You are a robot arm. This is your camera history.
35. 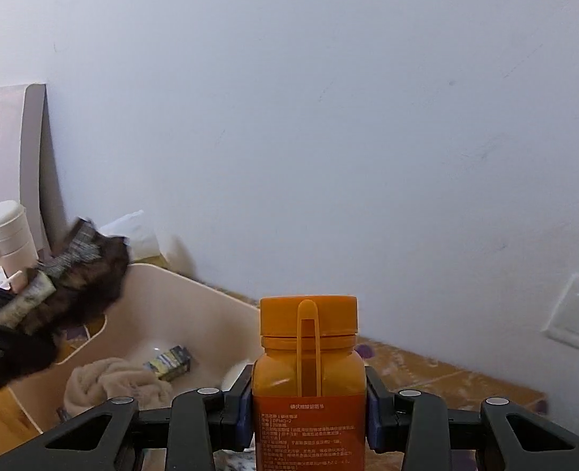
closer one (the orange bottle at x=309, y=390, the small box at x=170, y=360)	The orange bottle
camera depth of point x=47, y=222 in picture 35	661 millimeters
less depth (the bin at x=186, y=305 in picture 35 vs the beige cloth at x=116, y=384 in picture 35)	The beige cloth
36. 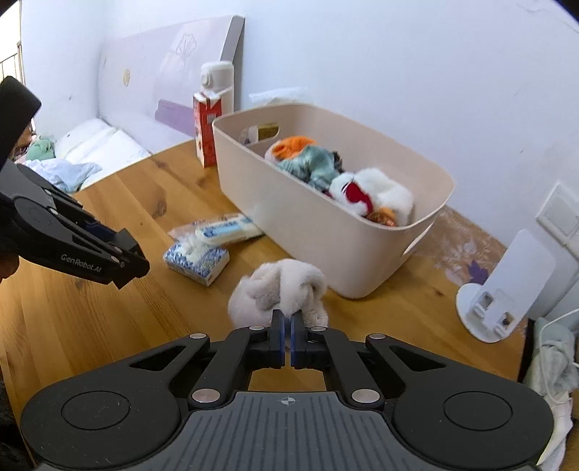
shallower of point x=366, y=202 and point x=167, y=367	Point x=167, y=367
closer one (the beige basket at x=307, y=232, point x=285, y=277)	Point x=285, y=277
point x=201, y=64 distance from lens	596 millimeters
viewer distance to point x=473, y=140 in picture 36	361 millimeters
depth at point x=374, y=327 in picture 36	268 millimeters
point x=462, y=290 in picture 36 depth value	310 millimeters
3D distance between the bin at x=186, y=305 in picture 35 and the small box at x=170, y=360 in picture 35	68 millimeters
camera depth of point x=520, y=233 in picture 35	346 millimeters
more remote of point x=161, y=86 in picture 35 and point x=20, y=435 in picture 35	Point x=161, y=86 in picture 35
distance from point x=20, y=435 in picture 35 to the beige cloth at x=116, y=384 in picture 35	160 millimeters
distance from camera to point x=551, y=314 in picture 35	358 millimeters
